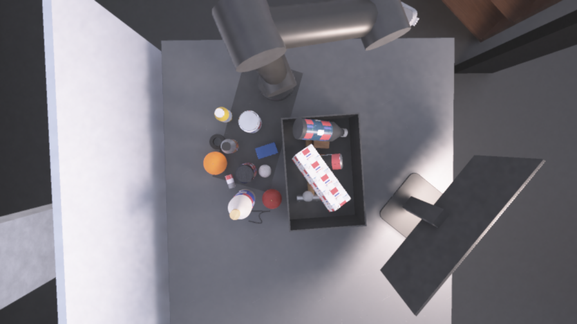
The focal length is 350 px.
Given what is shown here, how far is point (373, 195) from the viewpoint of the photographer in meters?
1.329

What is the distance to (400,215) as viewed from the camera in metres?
1.325

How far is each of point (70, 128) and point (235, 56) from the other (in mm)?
486

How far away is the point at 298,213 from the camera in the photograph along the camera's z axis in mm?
1325

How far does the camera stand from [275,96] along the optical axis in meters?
1.269

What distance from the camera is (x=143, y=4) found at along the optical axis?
2160mm

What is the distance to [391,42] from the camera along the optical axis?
130.1 cm

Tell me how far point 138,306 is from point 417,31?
2130 millimetres

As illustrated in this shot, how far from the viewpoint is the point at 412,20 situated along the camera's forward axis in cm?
88.6

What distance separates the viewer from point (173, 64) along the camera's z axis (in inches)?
50.87

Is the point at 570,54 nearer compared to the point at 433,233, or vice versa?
the point at 433,233

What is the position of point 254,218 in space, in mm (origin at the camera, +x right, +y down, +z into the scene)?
(-129, 218, 1327)

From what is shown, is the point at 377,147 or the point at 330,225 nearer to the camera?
the point at 330,225

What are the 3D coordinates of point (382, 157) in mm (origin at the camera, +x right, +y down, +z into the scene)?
(359, -16, 1322)

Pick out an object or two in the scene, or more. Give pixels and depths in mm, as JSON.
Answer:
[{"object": "can", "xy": [245, 173], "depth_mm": 1195}, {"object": "ball", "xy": [264, 171], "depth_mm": 1271}, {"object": "jar", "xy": [250, 121], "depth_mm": 1187}]

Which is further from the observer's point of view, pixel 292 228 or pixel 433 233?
pixel 292 228

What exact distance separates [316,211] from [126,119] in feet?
2.437

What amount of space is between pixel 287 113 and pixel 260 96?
119mm
